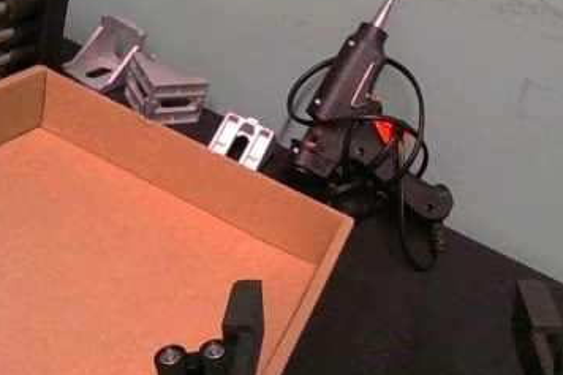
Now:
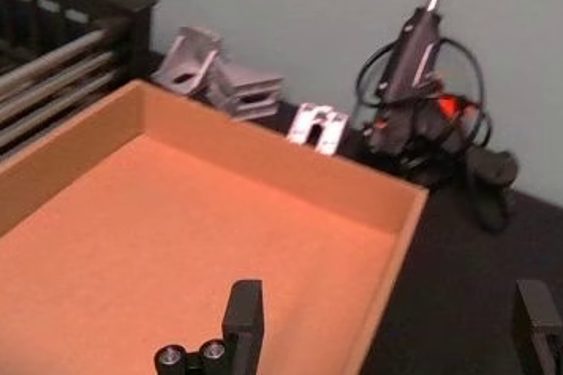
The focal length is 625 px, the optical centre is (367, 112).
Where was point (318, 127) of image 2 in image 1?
[242, 140]
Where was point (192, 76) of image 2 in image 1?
[108, 71]
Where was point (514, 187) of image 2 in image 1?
[446, 223]
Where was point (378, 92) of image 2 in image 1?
[312, 108]
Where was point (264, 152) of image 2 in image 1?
[181, 161]
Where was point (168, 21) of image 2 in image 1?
[86, 8]
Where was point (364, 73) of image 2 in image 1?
[299, 87]
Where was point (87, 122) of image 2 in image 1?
out of view
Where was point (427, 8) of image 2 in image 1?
[373, 24]
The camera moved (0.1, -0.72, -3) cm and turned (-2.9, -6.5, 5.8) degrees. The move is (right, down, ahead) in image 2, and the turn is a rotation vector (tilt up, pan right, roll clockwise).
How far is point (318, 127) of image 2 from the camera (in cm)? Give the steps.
Same point in image 1: (242, 140)
Lens distortion: small
Corrected for the turn = (242, 140) rotated by (2.9, 6.5, -5.8) degrees = (316, 117)
Parallax in y = 117 - 127 = -10 px
Pixels from centre = 117 - 112 = 5 px
Depth = (focal length × move down - pixels from centre × move ahead) / parallax = (625 × (-0.72) - 5 × (-3)) / (-10) = (-450 - (-15)) / (-10) = -435 / (-10) = 43.5 cm
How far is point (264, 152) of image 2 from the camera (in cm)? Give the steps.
Same point in image 1: (181, 161)
Lens distortion: small
Corrected for the turn = (181, 161) rotated by (2.9, 6.5, -5.8) degrees = (260, 143)
Parallax in y = 143 - 152 = -9 px, too small to triangulate
Depth by eye ≈ 38.9 cm
